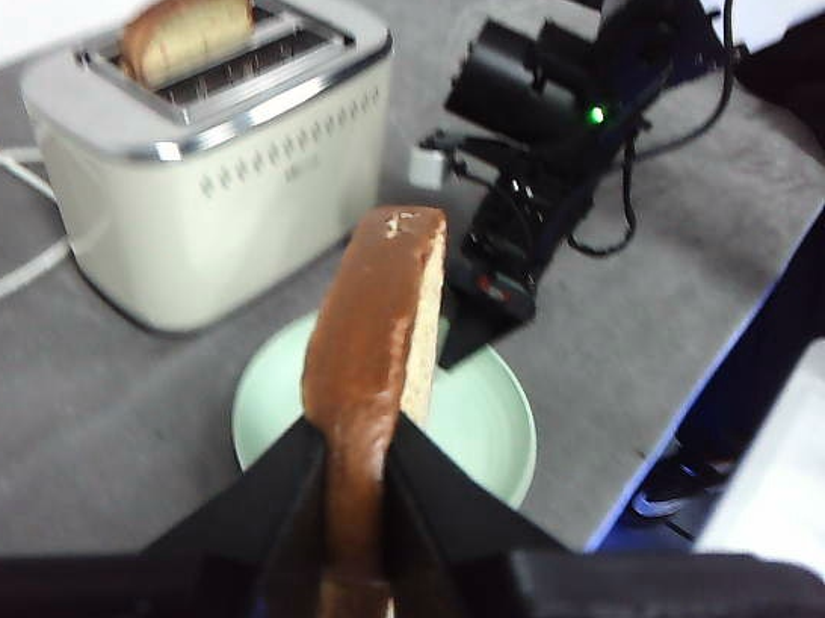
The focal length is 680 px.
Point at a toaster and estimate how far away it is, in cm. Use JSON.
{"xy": [209, 183], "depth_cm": 42.2}
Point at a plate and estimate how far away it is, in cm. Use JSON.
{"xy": [481, 417], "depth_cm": 47.9}
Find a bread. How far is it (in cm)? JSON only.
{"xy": [206, 18], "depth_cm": 43.8}
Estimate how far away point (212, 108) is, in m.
0.420
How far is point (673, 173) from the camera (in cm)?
70.7
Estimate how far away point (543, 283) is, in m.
0.587
